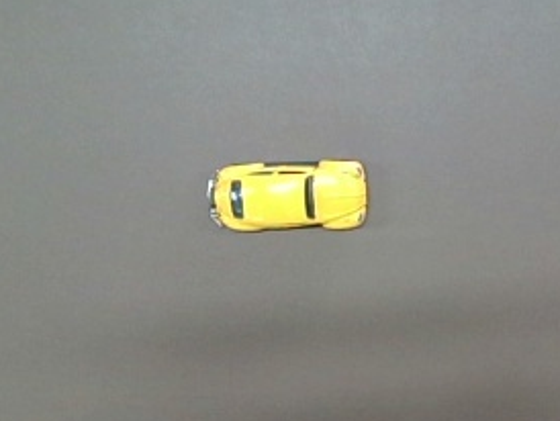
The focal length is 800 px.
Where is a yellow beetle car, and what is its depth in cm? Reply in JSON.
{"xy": [274, 195], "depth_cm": 53.6}
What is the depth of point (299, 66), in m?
0.547
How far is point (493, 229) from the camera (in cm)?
57.2
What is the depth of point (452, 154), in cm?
56.0
